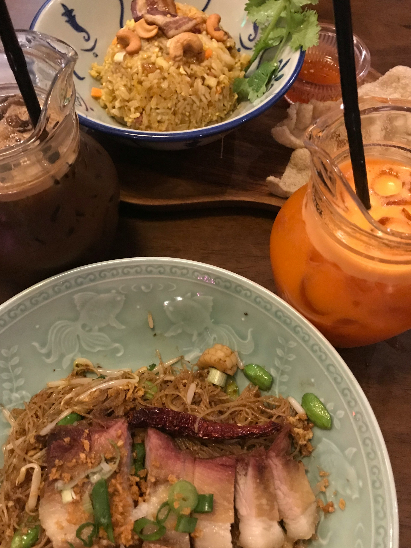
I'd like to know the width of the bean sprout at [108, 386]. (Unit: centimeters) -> Roughly 0.4 cm.
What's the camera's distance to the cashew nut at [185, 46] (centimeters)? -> 40.0 cm.
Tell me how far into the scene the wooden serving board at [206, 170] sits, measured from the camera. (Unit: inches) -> The camera is 16.3 in from the wooden serving board at [206, 170].
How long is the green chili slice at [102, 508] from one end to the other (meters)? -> That's around 0.035 m.
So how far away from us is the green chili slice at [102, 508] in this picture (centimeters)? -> I'd estimate 30.2 cm.
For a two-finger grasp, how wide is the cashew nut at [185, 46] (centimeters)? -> roughly 1.6 cm
